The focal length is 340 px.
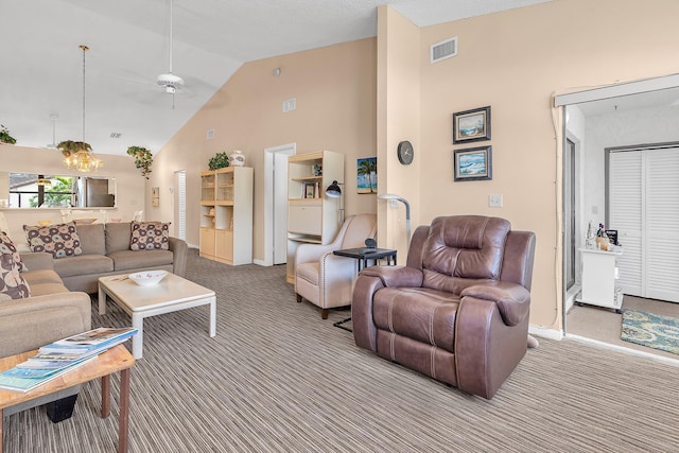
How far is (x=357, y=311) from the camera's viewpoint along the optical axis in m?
2.51

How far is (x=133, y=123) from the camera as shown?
26.6 ft

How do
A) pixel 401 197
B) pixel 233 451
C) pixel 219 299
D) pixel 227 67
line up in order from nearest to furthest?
pixel 233 451 → pixel 401 197 → pixel 219 299 → pixel 227 67

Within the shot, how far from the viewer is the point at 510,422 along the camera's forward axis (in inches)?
70.7

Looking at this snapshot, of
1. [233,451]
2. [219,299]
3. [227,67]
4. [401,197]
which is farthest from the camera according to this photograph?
[227,67]

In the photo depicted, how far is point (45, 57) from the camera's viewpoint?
5492 mm

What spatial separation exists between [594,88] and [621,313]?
240 centimetres

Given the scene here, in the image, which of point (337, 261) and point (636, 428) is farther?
point (337, 261)

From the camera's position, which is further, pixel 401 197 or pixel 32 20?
pixel 32 20

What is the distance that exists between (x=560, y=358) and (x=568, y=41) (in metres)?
2.58

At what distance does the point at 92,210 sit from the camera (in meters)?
9.41

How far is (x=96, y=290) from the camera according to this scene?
4012 mm

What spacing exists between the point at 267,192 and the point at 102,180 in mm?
7165

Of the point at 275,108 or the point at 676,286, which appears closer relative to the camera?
the point at 676,286

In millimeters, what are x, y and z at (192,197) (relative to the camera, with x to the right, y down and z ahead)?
(-3620, -706, 8289)

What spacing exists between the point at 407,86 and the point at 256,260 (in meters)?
4.25

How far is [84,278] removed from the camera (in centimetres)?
388

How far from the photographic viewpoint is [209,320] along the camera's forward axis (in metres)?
3.14

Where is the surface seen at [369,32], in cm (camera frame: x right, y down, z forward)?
(38, -244, 422)

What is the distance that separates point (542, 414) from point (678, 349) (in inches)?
69.1

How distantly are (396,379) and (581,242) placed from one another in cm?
344

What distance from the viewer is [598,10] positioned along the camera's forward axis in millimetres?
2691

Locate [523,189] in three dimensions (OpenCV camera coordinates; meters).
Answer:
(1.69, -0.34, 3.10)
